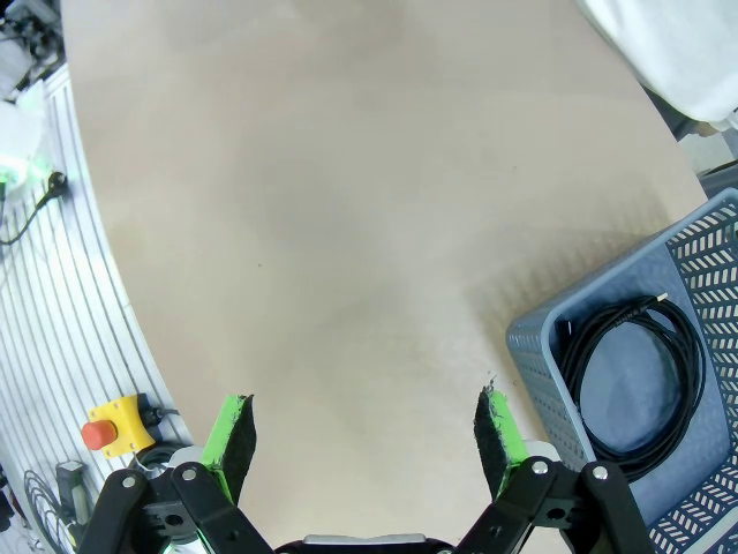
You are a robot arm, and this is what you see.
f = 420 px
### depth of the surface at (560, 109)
About 36.4 cm

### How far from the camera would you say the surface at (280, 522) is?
About 35.3 cm

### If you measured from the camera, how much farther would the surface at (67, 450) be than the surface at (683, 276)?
About 18.0 cm

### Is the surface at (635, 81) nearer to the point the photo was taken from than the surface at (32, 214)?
Yes

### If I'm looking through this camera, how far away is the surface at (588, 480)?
About 8.2 cm

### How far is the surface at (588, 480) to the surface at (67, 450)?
About 73.0 cm

